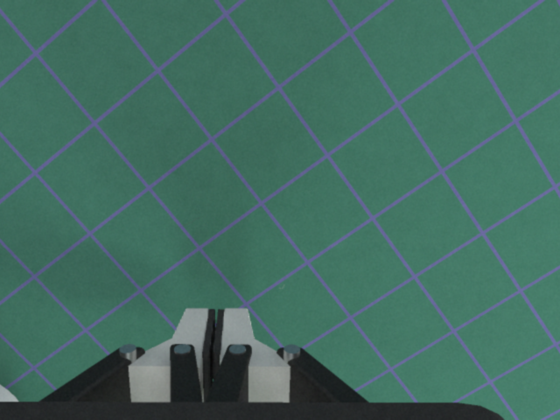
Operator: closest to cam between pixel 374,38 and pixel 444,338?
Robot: pixel 374,38
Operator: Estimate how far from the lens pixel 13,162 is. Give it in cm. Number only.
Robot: 15.2
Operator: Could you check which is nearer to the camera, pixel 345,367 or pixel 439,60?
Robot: pixel 439,60
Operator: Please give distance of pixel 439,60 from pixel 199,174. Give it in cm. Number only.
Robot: 8.5
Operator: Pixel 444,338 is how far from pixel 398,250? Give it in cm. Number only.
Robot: 4.0
